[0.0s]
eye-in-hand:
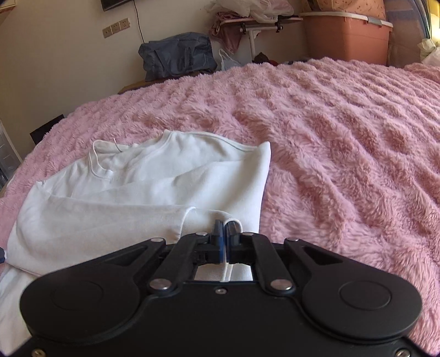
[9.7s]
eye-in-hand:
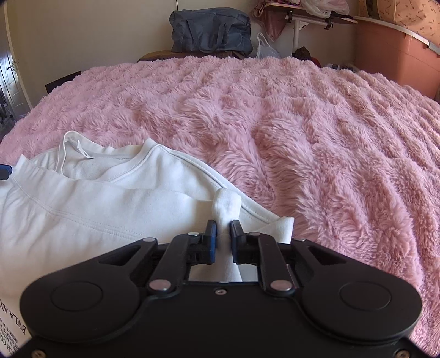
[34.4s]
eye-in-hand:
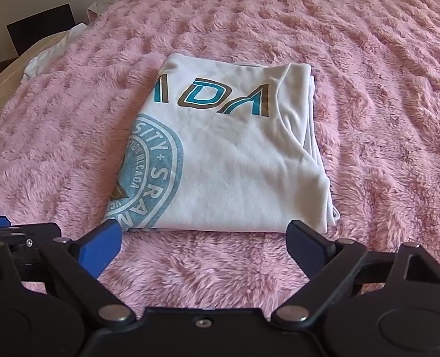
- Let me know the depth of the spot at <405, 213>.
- About 0.284 m.
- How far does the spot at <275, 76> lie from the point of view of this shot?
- About 0.423 m.
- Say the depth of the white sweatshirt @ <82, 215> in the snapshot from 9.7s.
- About 0.181 m.
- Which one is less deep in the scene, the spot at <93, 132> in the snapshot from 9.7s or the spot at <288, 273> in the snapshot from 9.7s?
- The spot at <288, 273> in the snapshot from 9.7s.
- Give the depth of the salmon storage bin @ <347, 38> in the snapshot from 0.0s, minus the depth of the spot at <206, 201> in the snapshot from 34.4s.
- 0.442 m.
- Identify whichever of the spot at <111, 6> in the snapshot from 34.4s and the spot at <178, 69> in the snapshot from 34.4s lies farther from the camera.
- The spot at <111, 6> in the snapshot from 34.4s.
